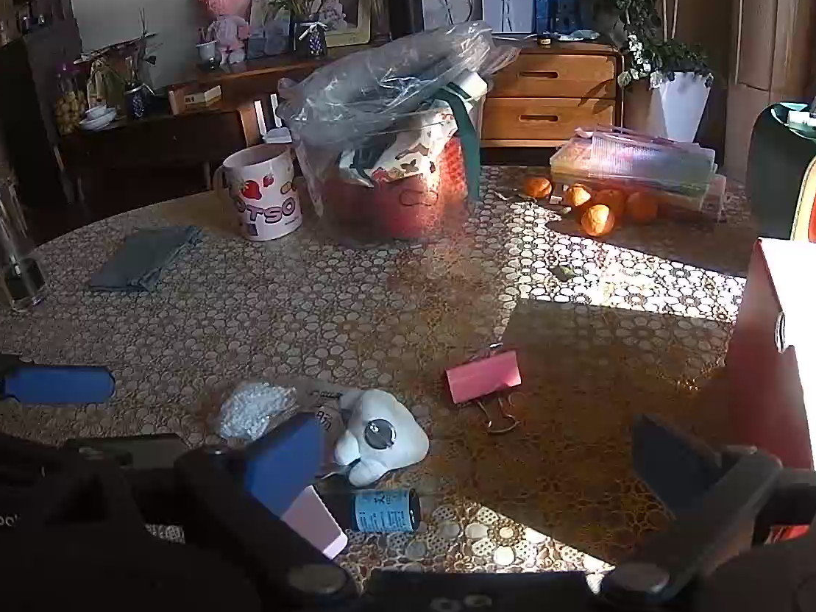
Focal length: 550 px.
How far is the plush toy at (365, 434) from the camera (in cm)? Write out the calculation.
True size ≈ 5.1 cm
Opposite edges: (335, 449), (410, 413)
Apparent size = √((410 - 335)² + (449 - 413)²) = 83 px
Depth = focal length × true size / apparent size = 550 × 5.1 / 83 = 33.8 cm
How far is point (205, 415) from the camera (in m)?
0.368
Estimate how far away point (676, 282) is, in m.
0.481
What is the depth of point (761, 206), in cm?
49.5
